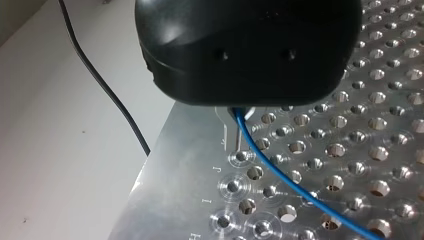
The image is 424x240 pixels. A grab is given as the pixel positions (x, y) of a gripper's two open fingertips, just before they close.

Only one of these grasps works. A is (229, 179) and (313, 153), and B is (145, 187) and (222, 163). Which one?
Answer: A

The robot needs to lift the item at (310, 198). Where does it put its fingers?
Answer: [[251, 210], [312, 150]]

